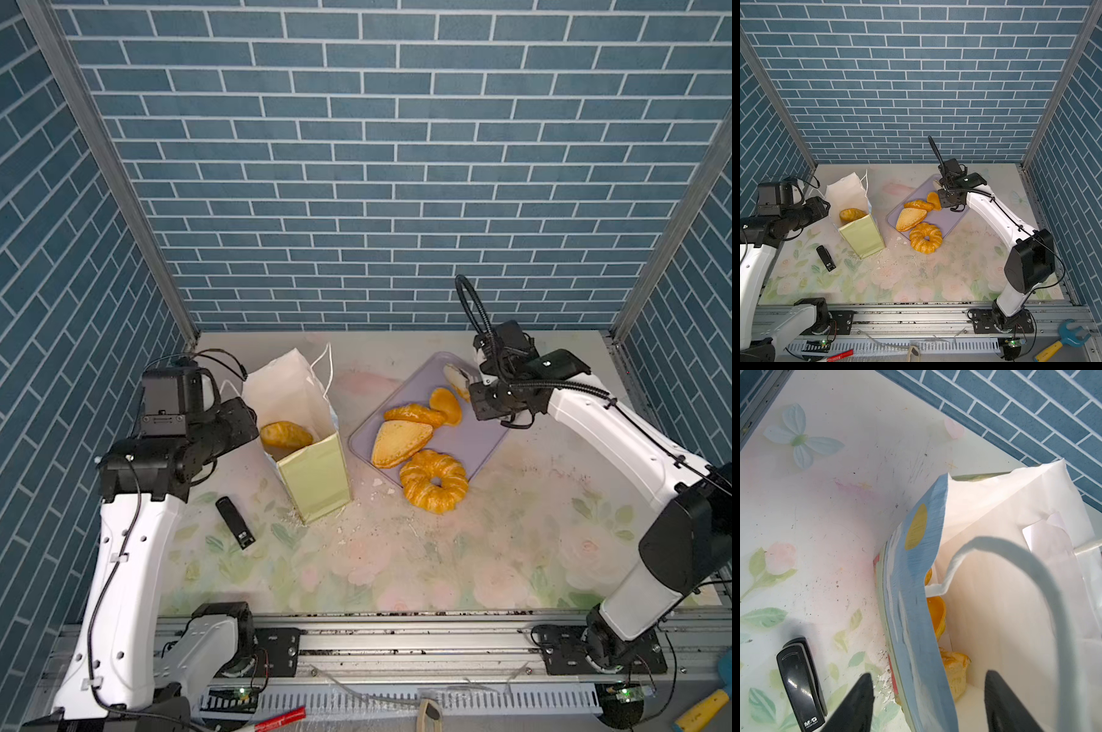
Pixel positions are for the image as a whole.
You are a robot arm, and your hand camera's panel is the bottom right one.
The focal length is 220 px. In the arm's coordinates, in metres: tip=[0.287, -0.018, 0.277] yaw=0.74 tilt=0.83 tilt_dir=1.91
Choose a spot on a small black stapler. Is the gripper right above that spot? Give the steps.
Small black stapler: pixel (801, 686)
Going straight down, the gripper lands at: (918, 677)
Gap right in the image ~ -0.063 m
Gap up in the image ~ -0.045 m
Image right, in the arm's axes = (cos(yaw), sin(yaw)) = (cos(0.74), sin(0.74)) = (0.738, 0.674)
Image up, in the arm's axes = (-sin(yaw), cos(yaw)) = (-0.674, 0.738)
Move = gap right * image right + gap up * image up = -0.063 * (0.738, 0.674) + (-0.045) * (-0.674, 0.738) = (-0.016, -0.076) m
Target = tip + move = (0.287, -0.018) + (-0.016, -0.076) = (0.271, -0.094) m
Length of the move = sqrt((-0.016)**2 + (-0.076)**2) = 0.078 m
Lined up (within 0.02 m)? 0.078 >= 0.02, so no
